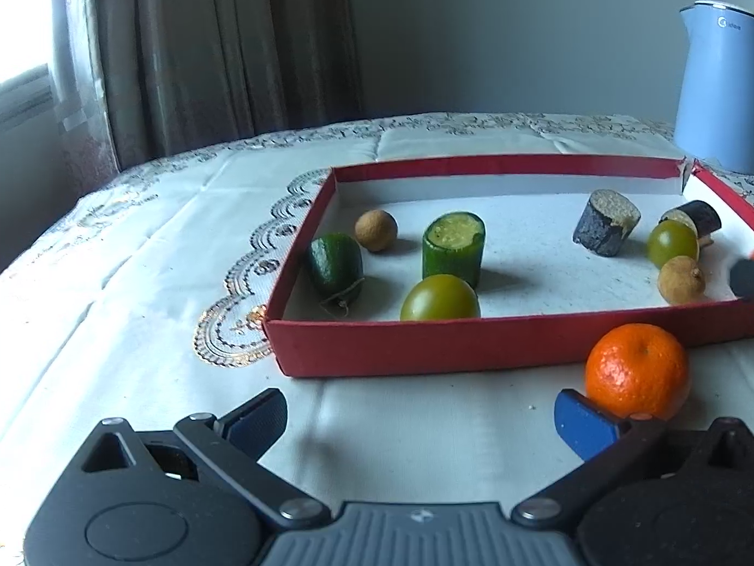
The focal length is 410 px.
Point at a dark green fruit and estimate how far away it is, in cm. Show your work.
Pixel: (335, 265)
Endpoints: (308, 275), (362, 269)
Apparent span = sqrt((362 - 308)^2 + (275 - 269)^2) = 54 px
Physical span ≈ 2.9 cm
Distance from the camera = focal length * physical span / apparent span = 410 * 2.9 / 54 = 22.0 cm
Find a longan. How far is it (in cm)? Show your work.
Pixel: (377, 230)
Endpoints: (361, 215), (391, 245)
Apparent span = sqrt((391 - 361)^2 + (245 - 215)^2) = 42 px
Physical span ≈ 2.7 cm
Distance from the camera = focal length * physical span / apparent span = 410 * 2.7 / 42 = 26.4 cm
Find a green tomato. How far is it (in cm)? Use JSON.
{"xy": [671, 243], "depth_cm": 20.8}
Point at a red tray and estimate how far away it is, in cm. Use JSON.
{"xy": [433, 345], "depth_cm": 16.1}
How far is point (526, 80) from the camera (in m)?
1.042
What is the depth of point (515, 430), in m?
0.149
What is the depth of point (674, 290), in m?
0.189
